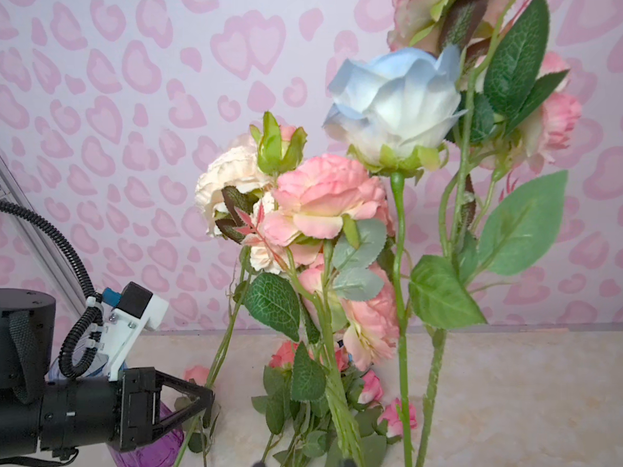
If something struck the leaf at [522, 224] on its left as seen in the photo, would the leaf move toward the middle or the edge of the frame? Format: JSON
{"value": "the edge"}
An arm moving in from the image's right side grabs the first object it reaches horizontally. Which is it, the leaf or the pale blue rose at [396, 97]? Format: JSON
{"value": "the leaf"}
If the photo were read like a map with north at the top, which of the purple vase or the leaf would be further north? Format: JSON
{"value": "the leaf"}
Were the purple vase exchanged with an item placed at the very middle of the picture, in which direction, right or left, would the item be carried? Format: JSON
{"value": "left"}
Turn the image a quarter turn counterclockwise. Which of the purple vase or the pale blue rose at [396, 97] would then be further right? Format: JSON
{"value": "the purple vase"}
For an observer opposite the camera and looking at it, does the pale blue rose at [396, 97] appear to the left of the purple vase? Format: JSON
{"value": "yes"}
